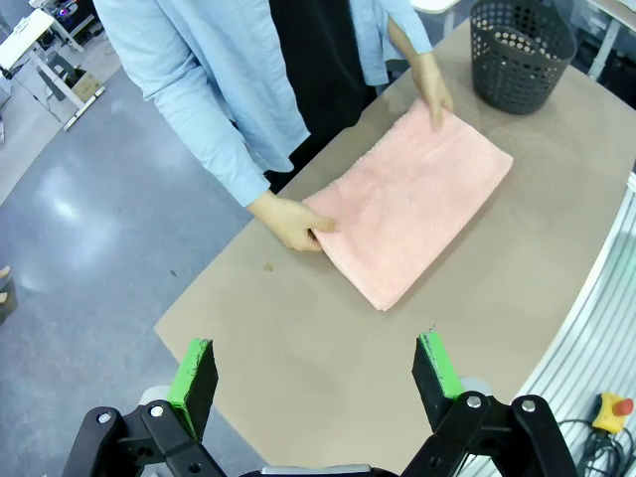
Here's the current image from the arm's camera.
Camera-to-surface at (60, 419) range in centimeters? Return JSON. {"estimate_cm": 149.7}
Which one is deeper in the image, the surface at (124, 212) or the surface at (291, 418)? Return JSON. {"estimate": "surface at (124, 212)"}
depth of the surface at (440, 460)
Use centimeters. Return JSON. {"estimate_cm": 7.6}
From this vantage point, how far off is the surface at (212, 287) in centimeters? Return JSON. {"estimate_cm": 68.1}
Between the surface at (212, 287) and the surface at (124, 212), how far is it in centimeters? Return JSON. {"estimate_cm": 158.1}
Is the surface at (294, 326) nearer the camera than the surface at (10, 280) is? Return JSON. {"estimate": true}
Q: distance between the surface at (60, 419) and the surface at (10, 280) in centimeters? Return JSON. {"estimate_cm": 116.9}
